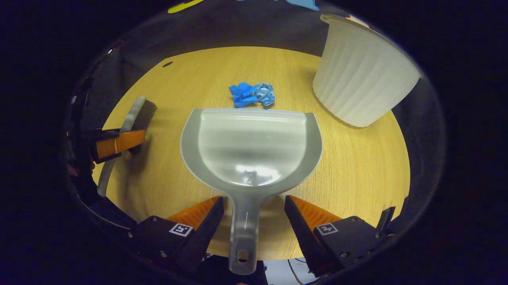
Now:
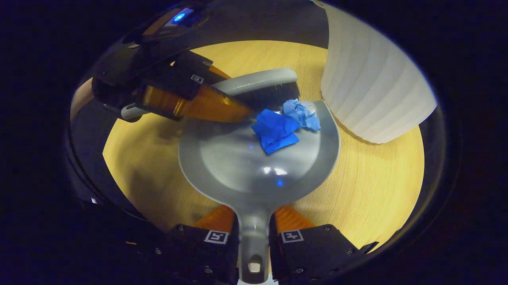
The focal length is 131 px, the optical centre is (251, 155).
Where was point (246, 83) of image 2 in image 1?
moved
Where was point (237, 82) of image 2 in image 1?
moved
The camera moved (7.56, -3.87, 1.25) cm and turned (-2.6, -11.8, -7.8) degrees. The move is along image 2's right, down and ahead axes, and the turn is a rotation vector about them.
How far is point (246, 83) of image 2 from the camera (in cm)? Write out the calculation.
Same point in image 1: it moved, so can't triangulate
Estimated depth ≈ 11.8 cm
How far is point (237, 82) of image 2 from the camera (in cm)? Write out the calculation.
Same point in image 1: it moved, so can't triangulate
Estimated depth ≈ 11.9 cm
